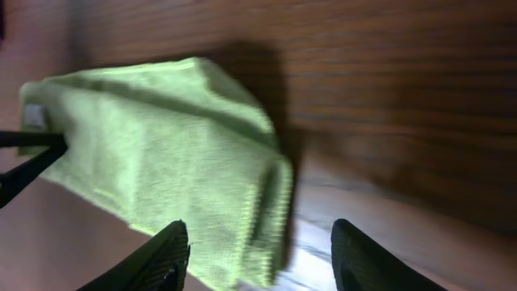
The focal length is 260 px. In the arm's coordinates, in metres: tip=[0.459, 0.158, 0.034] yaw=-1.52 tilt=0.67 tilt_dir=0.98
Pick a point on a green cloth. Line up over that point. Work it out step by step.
Green cloth: pixel (171, 158)
Going straight down, the gripper lands at: (303, 210)
Gap right in the picture ≈ -0.081 m
Gap up in the picture ≈ 0.022 m
Picture right, in the arm's axes = (cos(yaw), sin(yaw)) = (cos(-1.52), sin(-1.52)) = (0.051, -0.999)
Picture up, in the arm's axes = (-sin(yaw), cos(yaw)) = (0.999, 0.051)
Move = gap right · picture right + gap up · picture up = -0.081 · (0.051, -0.999) + 0.022 · (0.999, 0.051) = (0.018, 0.082) m
New position = tip + move = (0.459, 0.158) + (0.018, 0.082) = (0.477, 0.240) m
Length of the move = √(0.018² + 0.082²) = 0.084 m
Lined up to begin with (within 0.02 m)? 0.084 ≥ 0.02, so no
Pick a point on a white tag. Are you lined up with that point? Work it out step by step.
White tag: pixel (35, 109)
Going straight down, the gripper lands at: (303, 210)
Gap right in the picture ≈ -0.284 m
Gap up in the picture ≈ 0.062 m
Picture right, in the arm's axes = (cos(yaw), sin(yaw)) = (cos(-1.52), sin(-1.52)) = (0.051, -0.999)
Picture up, in the arm's axes = (-sin(yaw), cos(yaw)) = (0.999, 0.051)
Move = gap right · picture right + gap up · picture up = -0.284 · (0.051, -0.999) + 0.062 · (0.999, 0.051) = (0.047, 0.287) m
New position = tip + move = (0.459, 0.158) + (0.047, 0.287) = (0.506, 0.445) m
Length of the move = √(0.047² + 0.287²) = 0.291 m
Lined up (within 0.02 m)? 0.291 ≥ 0.02, so no
